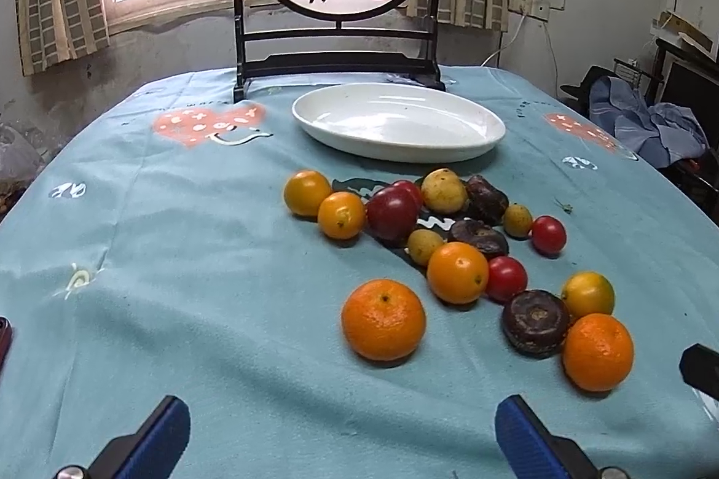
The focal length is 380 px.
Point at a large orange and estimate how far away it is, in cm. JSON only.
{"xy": [458, 268], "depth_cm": 21.3}
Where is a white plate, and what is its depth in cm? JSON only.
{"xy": [373, 120], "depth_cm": 45.6}
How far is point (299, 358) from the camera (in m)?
0.189
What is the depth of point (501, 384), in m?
0.189
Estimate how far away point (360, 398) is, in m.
0.169
